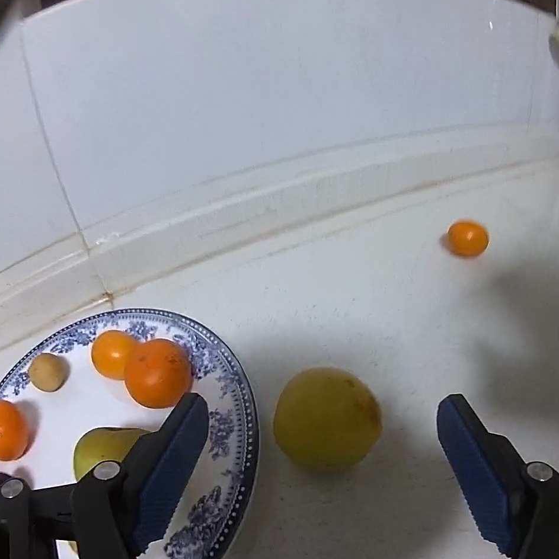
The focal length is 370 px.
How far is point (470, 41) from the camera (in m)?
0.310
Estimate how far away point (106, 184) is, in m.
0.237
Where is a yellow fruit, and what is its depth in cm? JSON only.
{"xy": [48, 369], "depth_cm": 19.3}
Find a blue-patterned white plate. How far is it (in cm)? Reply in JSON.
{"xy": [209, 513], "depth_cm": 14.0}
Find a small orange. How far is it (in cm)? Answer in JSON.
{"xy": [156, 366], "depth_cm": 17.9}
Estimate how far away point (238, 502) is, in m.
0.141
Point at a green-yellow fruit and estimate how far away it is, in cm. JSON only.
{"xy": [328, 417], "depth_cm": 14.3}
